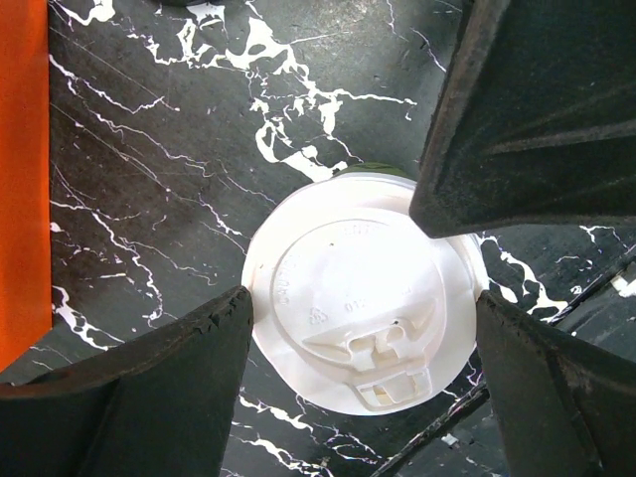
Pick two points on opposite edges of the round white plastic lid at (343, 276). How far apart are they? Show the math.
True size ≈ 8.4 cm
Edge pixels: (273, 213), (454, 377)
Size in pixels = √((454 - 273)² + (377 - 213)²) = 244 px
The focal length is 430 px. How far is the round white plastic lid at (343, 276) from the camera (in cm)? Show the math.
Depth = focal length · true size / size in pixels = 430 · 8.4 / 244 = 14.8 cm
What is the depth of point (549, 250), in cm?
26.1
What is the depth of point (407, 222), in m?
0.14
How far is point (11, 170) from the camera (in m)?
0.22
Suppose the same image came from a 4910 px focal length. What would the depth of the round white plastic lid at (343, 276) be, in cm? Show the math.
Depth = focal length · true size / size in pixels = 4910 · 8.4 / 244 = 169.0 cm
